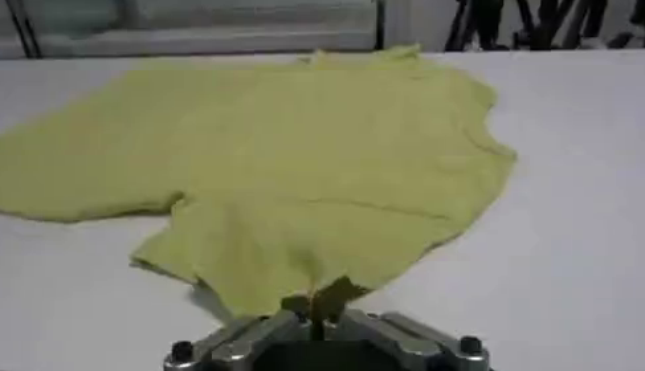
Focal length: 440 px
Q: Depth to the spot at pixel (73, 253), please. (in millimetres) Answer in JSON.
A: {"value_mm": 282}
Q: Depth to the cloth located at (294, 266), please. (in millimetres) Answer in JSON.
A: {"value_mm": 253}
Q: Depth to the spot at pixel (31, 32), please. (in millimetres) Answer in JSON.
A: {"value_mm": 1166}
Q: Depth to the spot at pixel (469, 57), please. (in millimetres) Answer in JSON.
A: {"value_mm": 620}
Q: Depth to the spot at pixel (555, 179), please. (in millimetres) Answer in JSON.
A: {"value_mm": 330}
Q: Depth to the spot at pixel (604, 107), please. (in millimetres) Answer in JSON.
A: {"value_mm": 442}
